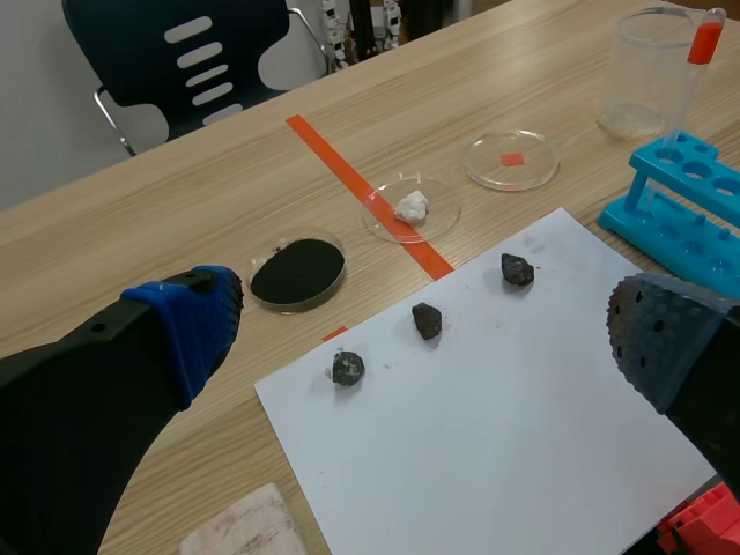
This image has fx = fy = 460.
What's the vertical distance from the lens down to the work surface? It's 29.1 cm up.
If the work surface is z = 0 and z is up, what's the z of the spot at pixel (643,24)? It's 7.3 cm up.
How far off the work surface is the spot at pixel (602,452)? Its height is 0.0 cm.
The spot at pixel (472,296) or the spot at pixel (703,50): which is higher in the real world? The spot at pixel (703,50) is higher.
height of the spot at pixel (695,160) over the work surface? Its height is 7.3 cm.
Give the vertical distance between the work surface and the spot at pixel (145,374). Its height is 22.3 cm.
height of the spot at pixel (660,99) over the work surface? Its height is 3.9 cm.
